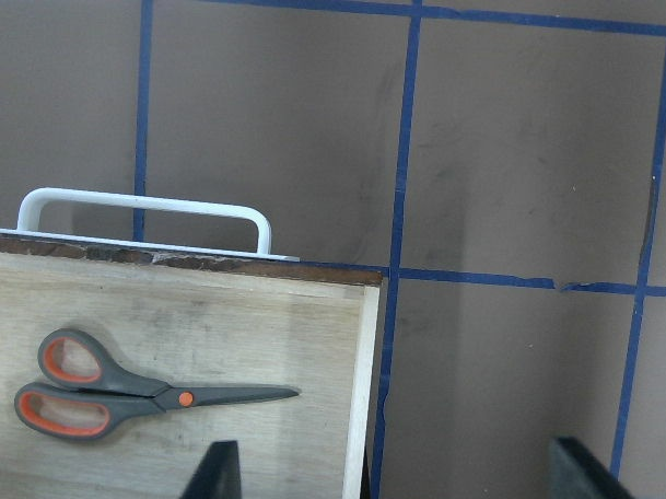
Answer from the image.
gripper lateral delta to the scissors near x=107, y=394: 19 centimeters to the left.
lateral and vertical fingertip move to the white bar handle near x=39, y=197: 22 centimeters to the left, 9 centimeters up.
the white bar handle near x=39, y=197 along-axis offset from fingertips: 18 centimeters.
